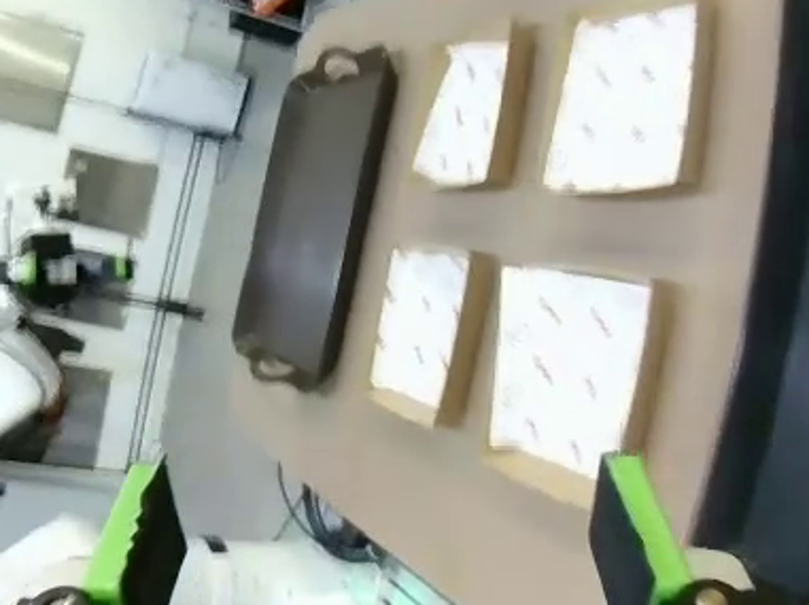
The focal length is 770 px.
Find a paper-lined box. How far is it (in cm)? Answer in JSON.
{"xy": [635, 54], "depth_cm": 50.6}
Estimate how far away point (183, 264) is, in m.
4.153
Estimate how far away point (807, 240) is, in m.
0.363
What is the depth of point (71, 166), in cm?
386.2
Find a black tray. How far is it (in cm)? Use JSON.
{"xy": [338, 105], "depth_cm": 93.0}
